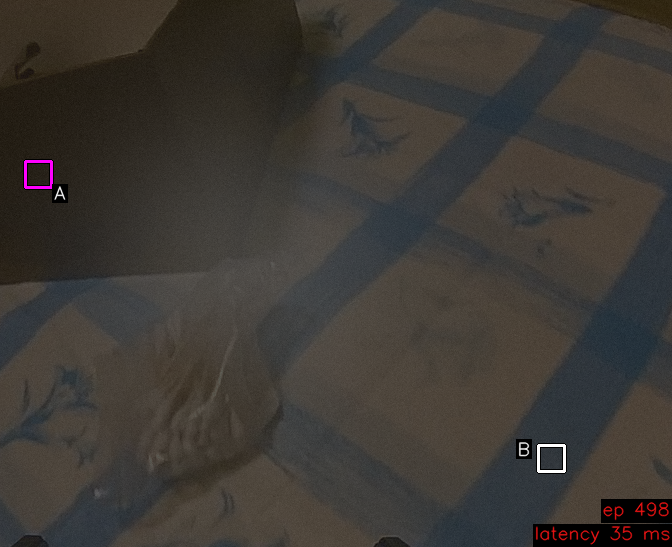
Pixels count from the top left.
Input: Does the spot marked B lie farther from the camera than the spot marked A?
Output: no
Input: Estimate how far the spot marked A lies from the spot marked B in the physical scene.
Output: Close to 23.9 centimetres.
